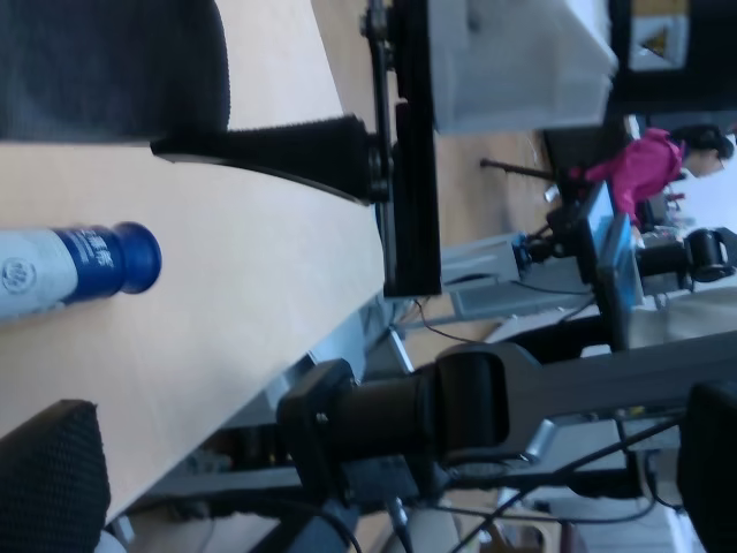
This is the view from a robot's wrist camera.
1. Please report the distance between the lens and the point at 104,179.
That's 49.3 centimeters.
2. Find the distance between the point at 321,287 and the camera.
Somewhere near 73.9 centimeters.
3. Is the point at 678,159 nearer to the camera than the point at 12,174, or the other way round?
The closer one is the point at 12,174.
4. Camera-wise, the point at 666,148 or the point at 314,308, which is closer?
the point at 314,308
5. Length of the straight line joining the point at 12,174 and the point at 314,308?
34.5 centimeters
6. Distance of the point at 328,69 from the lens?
Roughly 84.9 centimeters.
